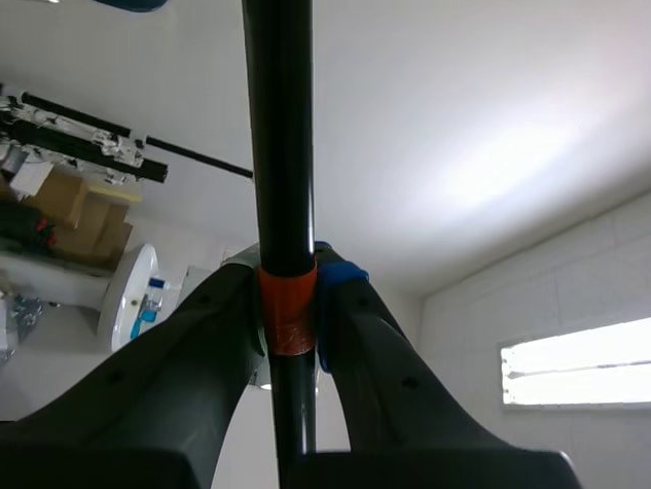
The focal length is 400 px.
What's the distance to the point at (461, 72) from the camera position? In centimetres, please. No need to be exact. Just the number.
122
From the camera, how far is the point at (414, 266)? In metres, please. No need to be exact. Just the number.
2.47
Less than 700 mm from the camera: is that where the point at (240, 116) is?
no
